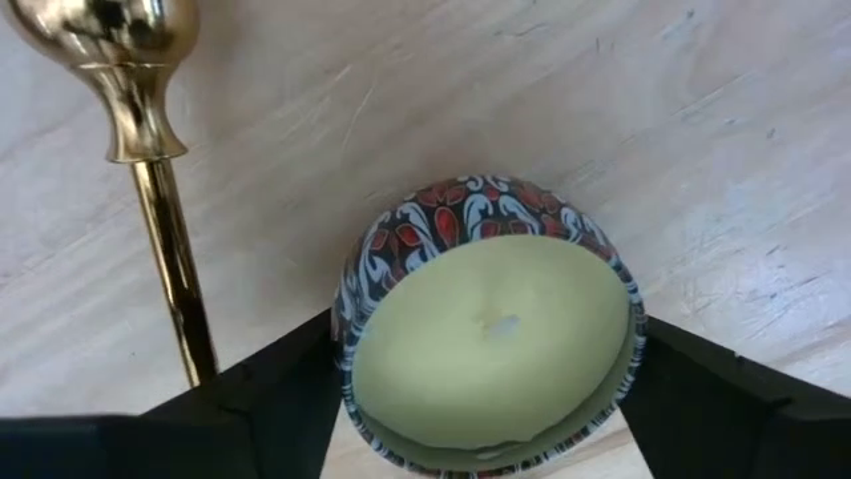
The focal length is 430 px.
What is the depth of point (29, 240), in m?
0.09
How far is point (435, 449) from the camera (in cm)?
9.3
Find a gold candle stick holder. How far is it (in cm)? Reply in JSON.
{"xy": [120, 40], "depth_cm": 6.0}
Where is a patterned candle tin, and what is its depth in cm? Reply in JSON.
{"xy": [471, 208], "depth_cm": 7.5}
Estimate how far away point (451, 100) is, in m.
0.09
